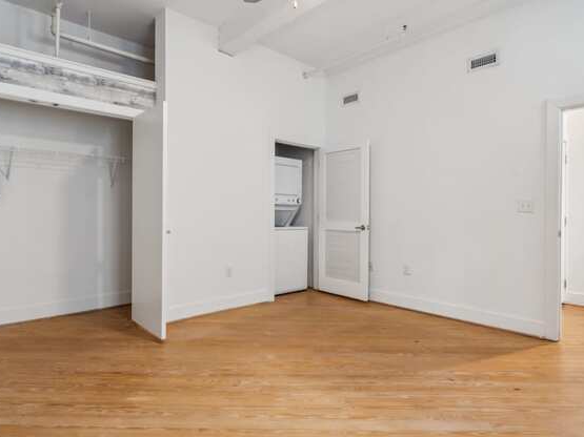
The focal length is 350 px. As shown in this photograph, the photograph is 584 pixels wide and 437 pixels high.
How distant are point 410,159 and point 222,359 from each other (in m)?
2.95

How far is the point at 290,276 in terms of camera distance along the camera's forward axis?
16.0 feet

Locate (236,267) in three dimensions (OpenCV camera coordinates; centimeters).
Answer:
(-65, 58, 420)

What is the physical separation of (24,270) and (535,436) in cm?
442

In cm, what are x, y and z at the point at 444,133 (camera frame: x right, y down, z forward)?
(166, -92, 373)

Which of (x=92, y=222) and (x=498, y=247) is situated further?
(x=92, y=222)

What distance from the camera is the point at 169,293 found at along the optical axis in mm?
3652

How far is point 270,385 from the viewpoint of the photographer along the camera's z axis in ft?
7.36

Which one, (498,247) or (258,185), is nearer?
(498,247)

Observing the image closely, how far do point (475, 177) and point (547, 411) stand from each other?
2.24 meters

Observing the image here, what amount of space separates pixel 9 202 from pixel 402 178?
4151 mm

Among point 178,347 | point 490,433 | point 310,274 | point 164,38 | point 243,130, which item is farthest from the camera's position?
point 310,274

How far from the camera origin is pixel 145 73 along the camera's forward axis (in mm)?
4391

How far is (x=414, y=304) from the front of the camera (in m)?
3.98

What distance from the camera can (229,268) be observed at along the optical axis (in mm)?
4138

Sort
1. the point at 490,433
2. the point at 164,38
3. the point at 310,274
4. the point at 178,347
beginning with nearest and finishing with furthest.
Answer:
the point at 490,433
the point at 178,347
the point at 164,38
the point at 310,274

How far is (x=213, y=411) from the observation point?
6.44 feet

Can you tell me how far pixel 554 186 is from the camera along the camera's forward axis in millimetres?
2942

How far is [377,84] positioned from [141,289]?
359 centimetres

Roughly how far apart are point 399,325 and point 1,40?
185 inches

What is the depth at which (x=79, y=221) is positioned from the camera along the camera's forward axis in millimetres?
4041

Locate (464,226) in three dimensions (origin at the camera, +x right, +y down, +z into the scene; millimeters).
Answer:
(1802, 82, 3566)

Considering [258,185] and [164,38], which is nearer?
[164,38]
